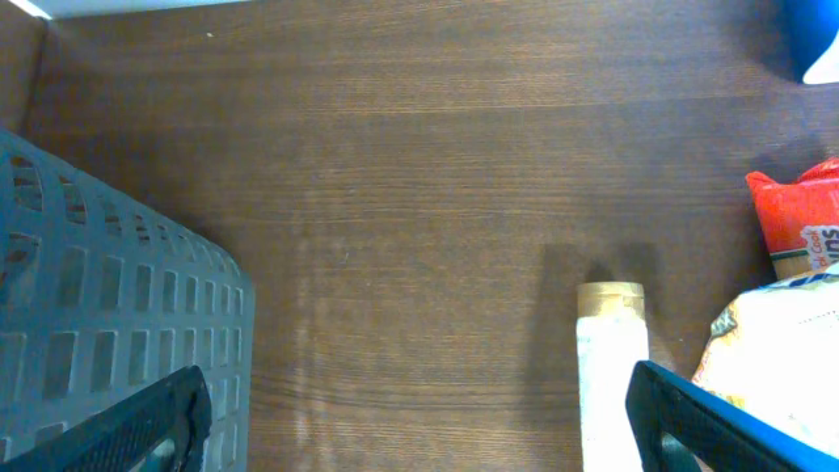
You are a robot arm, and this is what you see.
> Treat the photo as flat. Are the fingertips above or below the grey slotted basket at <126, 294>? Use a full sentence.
In the photo, the fingertips are below the grey slotted basket at <126, 294>.
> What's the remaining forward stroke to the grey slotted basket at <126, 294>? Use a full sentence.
The forward distance from the fingertips along the approach axis to the grey slotted basket at <126, 294> is 11.1 cm.
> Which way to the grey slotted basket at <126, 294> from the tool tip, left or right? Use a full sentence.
With the gripper as reference, the grey slotted basket at <126, 294> sits to the left.
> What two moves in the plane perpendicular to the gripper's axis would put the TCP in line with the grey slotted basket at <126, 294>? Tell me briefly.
Move 15.1 cm to the left and 5.0 cm down.
